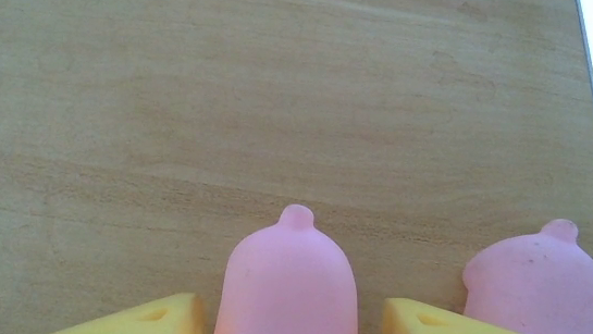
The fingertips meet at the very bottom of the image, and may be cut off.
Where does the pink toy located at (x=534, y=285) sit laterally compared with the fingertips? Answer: 0.050 meters right
